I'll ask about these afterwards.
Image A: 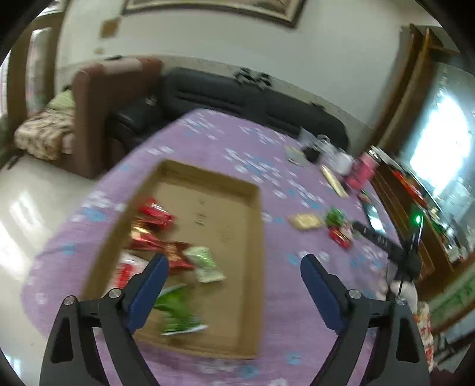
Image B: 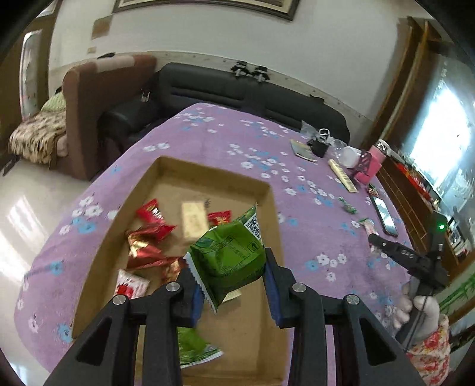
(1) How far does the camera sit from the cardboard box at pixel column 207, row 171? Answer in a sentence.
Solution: The camera sees the cardboard box at pixel column 207, row 171 at a depth of 11.8 inches.
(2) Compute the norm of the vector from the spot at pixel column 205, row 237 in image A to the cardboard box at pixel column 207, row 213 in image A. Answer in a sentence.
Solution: The distance from the spot at pixel column 205, row 237 in image A to the cardboard box at pixel column 207, row 213 in image A is 2.0 inches.
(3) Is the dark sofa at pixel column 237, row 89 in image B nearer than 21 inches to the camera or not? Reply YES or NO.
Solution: NO.
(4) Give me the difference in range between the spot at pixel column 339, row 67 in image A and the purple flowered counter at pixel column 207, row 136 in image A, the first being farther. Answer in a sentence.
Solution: The depth gap between the purple flowered counter at pixel column 207, row 136 in image A and the farther spot at pixel column 339, row 67 in image A is 24.9 inches.
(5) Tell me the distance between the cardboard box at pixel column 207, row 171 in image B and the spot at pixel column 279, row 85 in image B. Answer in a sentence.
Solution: Measured point to point, the cardboard box at pixel column 207, row 171 in image B and the spot at pixel column 279, row 85 in image B are 62.3 inches apart.
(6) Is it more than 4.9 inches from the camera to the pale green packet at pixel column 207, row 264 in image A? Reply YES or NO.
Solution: YES.
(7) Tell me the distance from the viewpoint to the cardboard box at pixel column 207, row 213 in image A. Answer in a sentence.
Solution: Relative to the camera, the cardboard box at pixel column 207, row 213 in image A sits at a depth of 12.3 inches.
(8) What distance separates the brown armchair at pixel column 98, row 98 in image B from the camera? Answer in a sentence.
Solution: The distance from the camera to the brown armchair at pixel column 98, row 98 in image B is 31.7 inches.
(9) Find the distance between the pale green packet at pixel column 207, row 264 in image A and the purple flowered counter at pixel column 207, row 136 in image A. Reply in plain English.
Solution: Straight-line distance, the pale green packet at pixel column 207, row 264 in image A to the purple flowered counter at pixel column 207, row 136 in image A: 16.5 inches.
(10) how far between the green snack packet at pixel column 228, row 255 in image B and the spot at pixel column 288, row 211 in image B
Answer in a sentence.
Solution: Measured point to point, the green snack packet at pixel column 228, row 255 in image B and the spot at pixel column 288, row 211 in image B are 10.6 inches apart.
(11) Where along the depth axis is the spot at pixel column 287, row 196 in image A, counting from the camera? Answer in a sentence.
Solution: The estimated depth of the spot at pixel column 287, row 196 in image A from the camera is 16.7 inches.
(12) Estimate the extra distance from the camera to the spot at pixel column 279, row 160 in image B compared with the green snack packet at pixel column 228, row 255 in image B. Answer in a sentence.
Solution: The extra depth of the spot at pixel column 279, row 160 in image B over the green snack packet at pixel column 228, row 255 in image B is 15.2 inches.
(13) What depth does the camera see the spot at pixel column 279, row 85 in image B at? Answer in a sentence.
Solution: Along the camera's viewing axis, the spot at pixel column 279, row 85 in image B is 54.7 inches out.
